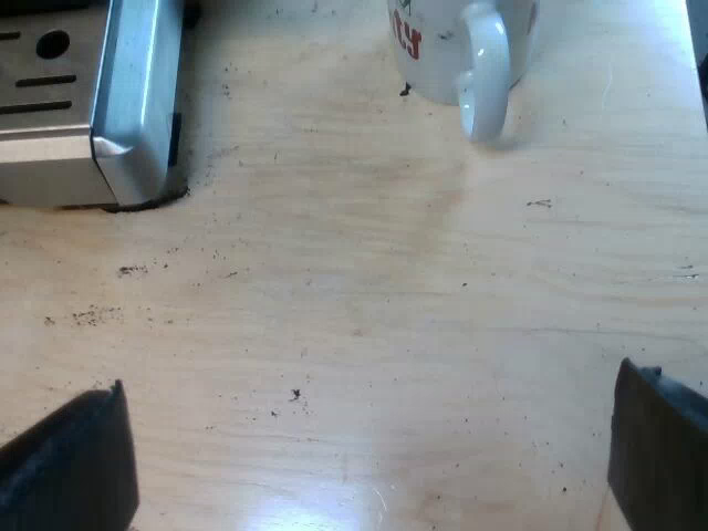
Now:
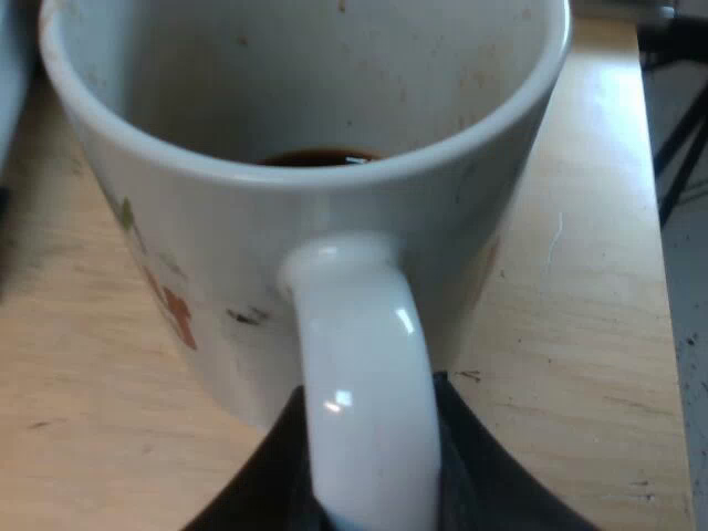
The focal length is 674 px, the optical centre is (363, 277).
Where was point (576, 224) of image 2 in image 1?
[626, 70]
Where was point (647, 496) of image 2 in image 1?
[692, 275]
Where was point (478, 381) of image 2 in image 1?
[550, 207]
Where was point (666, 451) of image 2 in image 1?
[707, 241]
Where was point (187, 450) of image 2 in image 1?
[337, 279]
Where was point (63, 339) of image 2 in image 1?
[237, 212]
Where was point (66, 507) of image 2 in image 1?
[262, 323]
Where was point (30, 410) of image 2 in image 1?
[225, 264]
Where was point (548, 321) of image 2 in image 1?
[605, 153]
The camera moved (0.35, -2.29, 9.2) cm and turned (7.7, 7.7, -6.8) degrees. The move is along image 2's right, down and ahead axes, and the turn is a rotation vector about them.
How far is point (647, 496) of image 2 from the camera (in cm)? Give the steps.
In image 1: (692, 275)
Lens distortion: small
Without the rotation = (692, 275) rotated by (-7.7, -7.7, 6.8) degrees = (582, 396)
Disparity in y = 396 − 496 = -100 px
Pixels from centre = 396 − 277 = 119 px
Depth = (focal length × move down − pixels from centre × move ahead) / disparity = (674 × (-2.29) − 119 × 9.2) / (-100) = (-1543.46 − 1094.8) / (-100) = -2638.26 / (-100) = 26.4 cm
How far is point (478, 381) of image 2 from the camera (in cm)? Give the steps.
In image 1: (550, 207)
Lens distortion: small
Without the rotation = (550, 207) rotated by (-7.7, -7.7, 6.8) degrees = (456, 315)
Disparity in y = 315 − 381 = -66 px
Pixels from centre = 315 − 277 = 38 px
Depth = (focal length × move down − pixels from centre × move ahead) / disparity = (674 × (-2.29) − 38 × 9.2) / (-66) = (-1543.46 − 349.6) / (-66) = -1893.06 / (-66) = 28.7 cm
